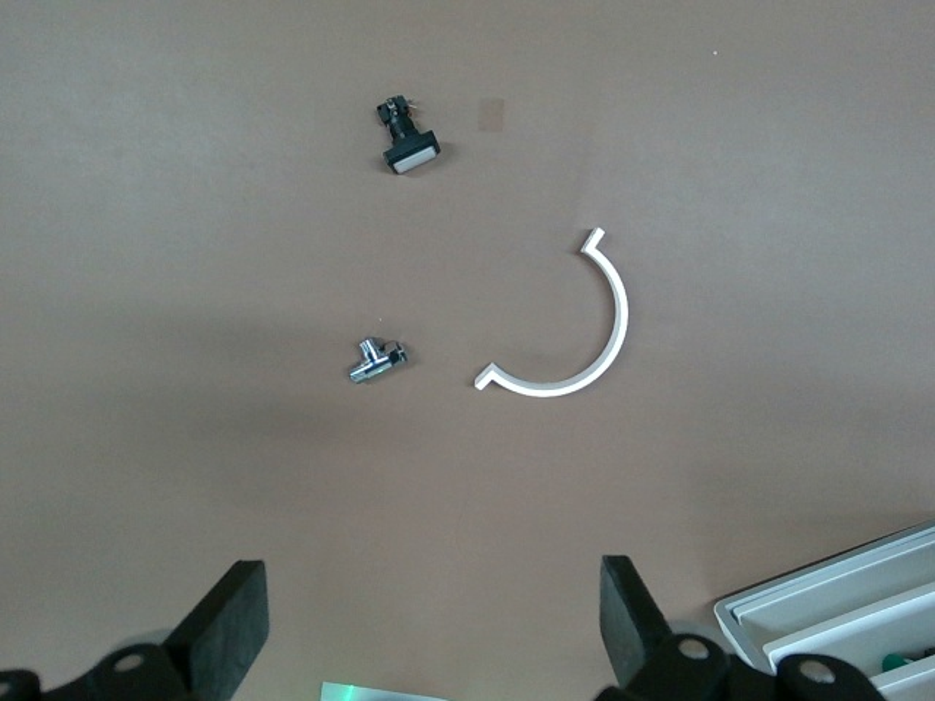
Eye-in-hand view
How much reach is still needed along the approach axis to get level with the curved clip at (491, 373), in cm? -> About 39.9 centimeters
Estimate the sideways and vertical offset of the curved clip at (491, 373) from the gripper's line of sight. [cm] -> 2.9 centimeters right, then 1.1 centimeters up
